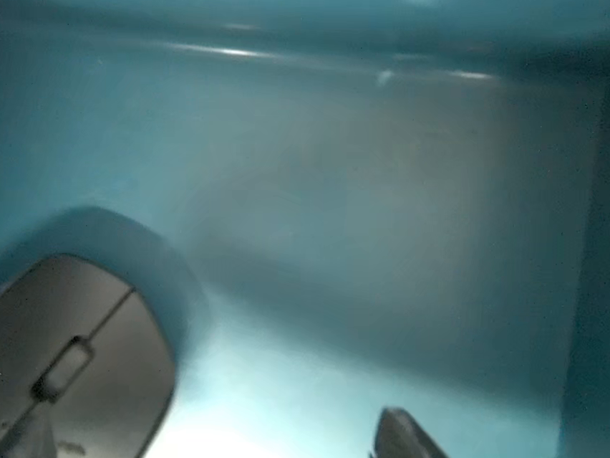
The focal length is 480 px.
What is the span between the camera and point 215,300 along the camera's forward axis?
0.149m

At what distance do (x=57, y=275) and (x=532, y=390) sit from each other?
136 millimetres

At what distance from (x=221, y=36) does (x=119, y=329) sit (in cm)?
8.5

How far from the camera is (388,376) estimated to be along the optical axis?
5.90 inches

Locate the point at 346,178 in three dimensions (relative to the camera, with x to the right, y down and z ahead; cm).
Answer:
(1.1, -1.5, 14.4)

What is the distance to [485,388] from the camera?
150 millimetres

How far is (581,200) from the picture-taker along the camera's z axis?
147 millimetres

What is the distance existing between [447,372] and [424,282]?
0.024m

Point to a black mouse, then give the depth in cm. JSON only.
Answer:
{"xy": [88, 349], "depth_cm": 13.3}

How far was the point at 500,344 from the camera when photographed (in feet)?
0.491

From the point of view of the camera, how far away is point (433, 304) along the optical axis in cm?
14.9

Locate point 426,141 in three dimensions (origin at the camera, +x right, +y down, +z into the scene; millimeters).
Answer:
(33, -24, 143)

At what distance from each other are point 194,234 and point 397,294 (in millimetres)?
62

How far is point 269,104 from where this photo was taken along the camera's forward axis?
0.463 ft

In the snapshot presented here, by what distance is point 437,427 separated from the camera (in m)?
0.149
